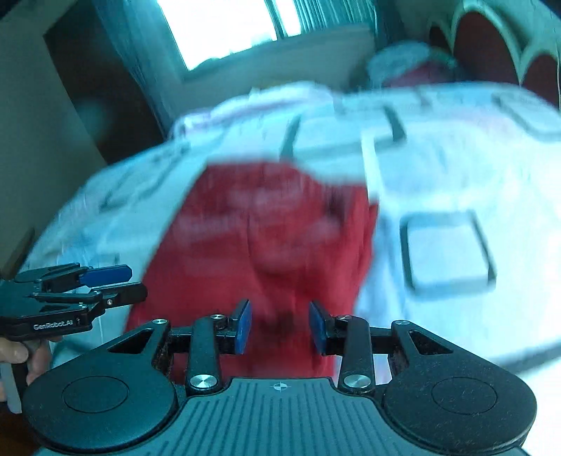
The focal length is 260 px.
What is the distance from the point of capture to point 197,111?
1.871m

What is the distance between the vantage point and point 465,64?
948 mm

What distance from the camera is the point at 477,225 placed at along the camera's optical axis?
25.4 centimetres

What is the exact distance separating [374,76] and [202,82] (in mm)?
1278

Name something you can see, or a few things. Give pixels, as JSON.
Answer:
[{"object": "bright window", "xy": [227, 28]}, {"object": "jacket", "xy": [266, 245]}]

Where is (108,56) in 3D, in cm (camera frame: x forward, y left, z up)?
(139.2, 144.8, 154.4)

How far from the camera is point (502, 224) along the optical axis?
0.241 m

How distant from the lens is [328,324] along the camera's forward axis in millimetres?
100

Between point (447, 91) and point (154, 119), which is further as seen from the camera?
point (154, 119)

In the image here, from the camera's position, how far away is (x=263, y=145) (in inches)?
22.32

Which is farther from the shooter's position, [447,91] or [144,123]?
[144,123]

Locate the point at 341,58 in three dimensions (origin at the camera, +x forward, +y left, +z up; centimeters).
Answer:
(152.2, -41.2, 132.6)

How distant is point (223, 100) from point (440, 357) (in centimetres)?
215.4

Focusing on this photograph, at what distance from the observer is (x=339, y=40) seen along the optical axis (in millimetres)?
1434

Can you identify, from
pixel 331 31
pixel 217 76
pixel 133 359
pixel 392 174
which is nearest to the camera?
pixel 133 359

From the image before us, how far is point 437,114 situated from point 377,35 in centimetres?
146.8

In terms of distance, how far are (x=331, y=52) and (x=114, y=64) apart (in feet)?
5.709

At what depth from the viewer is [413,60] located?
3.469ft
